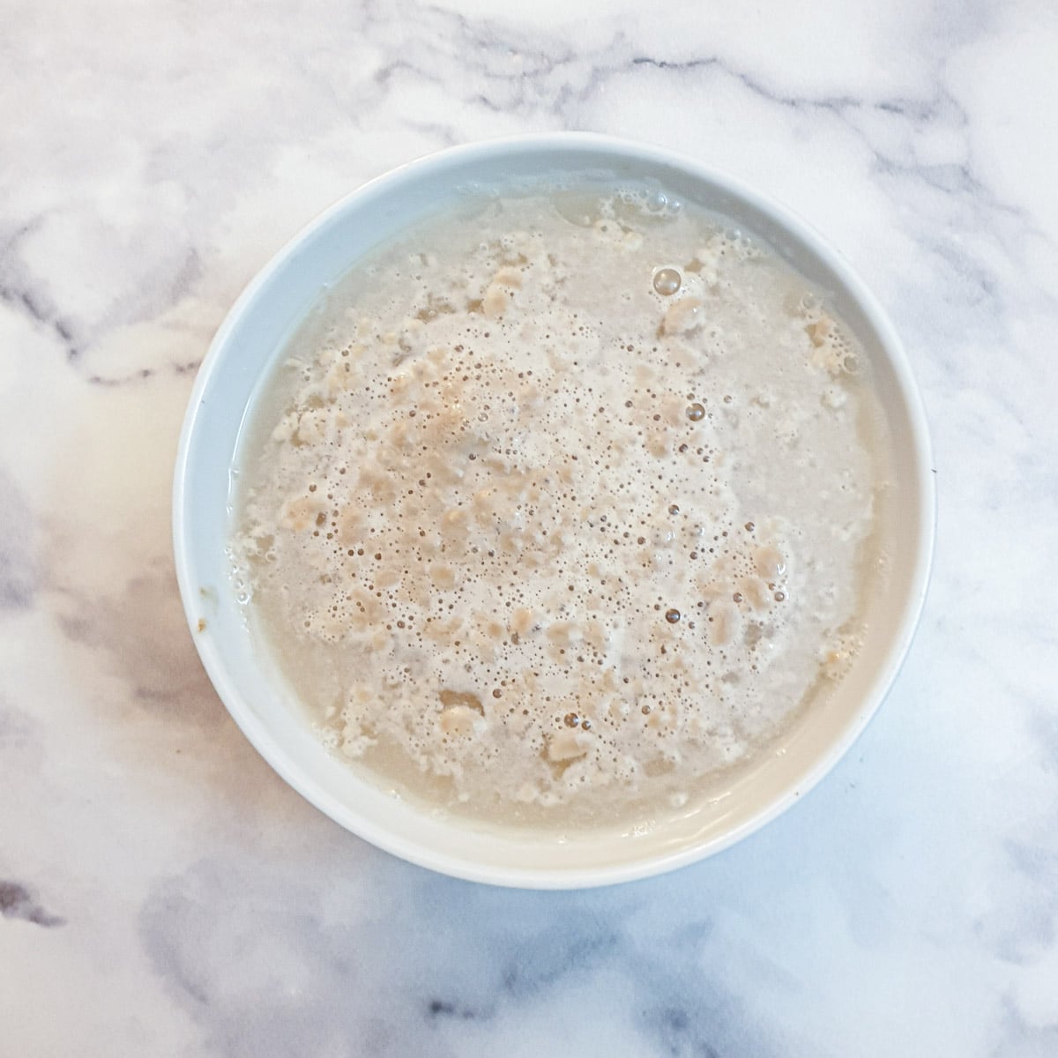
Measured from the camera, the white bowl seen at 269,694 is 31cm away.
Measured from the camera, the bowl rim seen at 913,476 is 29cm away.
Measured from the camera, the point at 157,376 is 33cm away.
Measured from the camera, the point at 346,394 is 31cm away.
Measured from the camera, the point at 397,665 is 31cm away.
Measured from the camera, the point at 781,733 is 31cm away.
